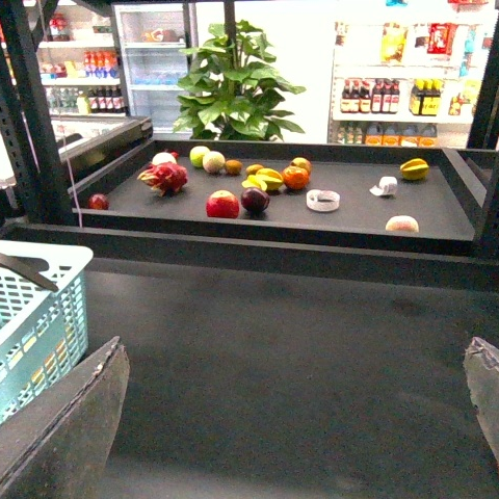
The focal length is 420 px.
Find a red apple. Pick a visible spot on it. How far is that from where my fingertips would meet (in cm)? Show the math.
Where the fingertips would meet: pixel (285, 347), depth: about 10.0 cm
Red apple: pixel (221, 203), depth: about 111.1 cm
Ahead = object depth - fingertip depth = 111.1 - 10.0 = 101.1 cm
Right of the fingertips: about -9.0 cm
Down from the fingertips: about -16.0 cm
Total distance = sqrt(ahead^2 + right^2 + down^2) = sqrt(101.1^2 + (-9.0)^2 + (-16.0)^2) = 102.8 cm
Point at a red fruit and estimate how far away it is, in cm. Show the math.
Position in the image: (165, 177)
Edge pixels: (152, 166), (181, 188)
Span in pixels = sqrt((181 - 152)^2 + (188 - 166)^2) = 36 px
Physical span: about 11.0 cm
Depth = focal length * physical span / span in pixels = 420 * 11.0 / 36 = 128.3 cm
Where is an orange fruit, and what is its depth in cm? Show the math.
Position in the image: (295, 177)
Edge pixels: (283, 178), (309, 178)
Span in pixels = 309 - 283 = 26 px
Physical span: about 8.3 cm
Depth = focal length * physical span / span in pixels = 420 * 8.3 / 26 = 134.1 cm
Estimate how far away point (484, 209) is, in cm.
82.2
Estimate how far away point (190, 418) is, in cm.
60.1
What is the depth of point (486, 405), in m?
0.090
